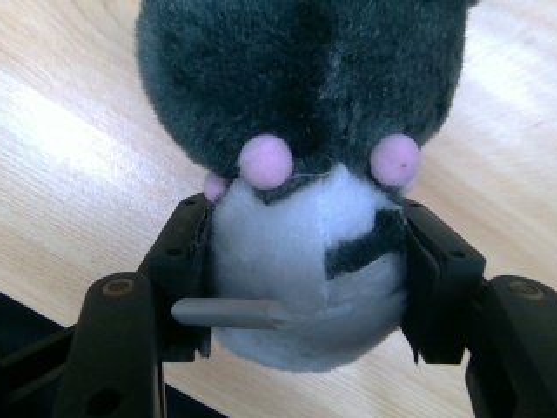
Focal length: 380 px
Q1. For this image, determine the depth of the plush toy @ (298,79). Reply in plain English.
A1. The depth is 2.5 inches.

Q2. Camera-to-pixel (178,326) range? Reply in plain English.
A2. Maybe 2.9 inches.

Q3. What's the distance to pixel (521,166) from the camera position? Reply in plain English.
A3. Approximately 6.4 inches.

